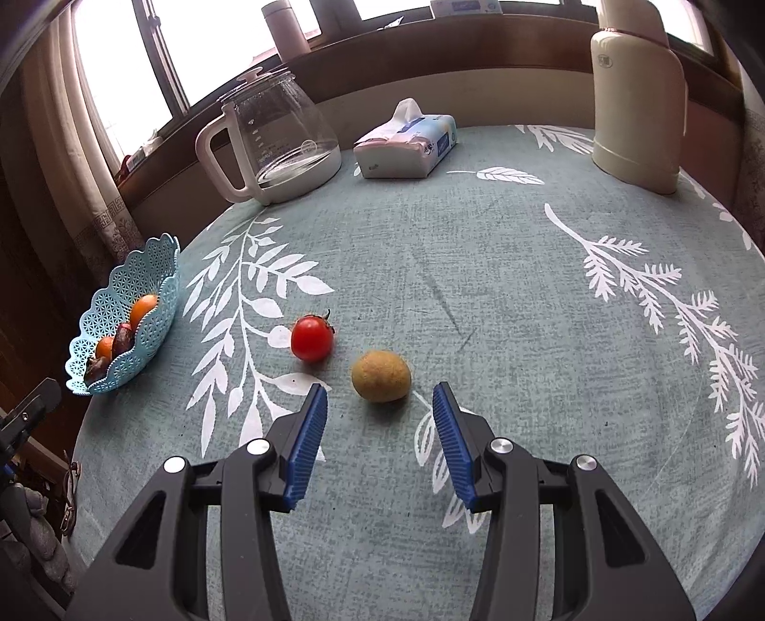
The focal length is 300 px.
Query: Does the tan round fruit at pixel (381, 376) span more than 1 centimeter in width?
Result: yes
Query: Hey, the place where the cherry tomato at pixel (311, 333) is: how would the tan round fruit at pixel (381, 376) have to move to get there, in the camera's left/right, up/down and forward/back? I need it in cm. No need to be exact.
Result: 4 left; 2 up; 3 forward
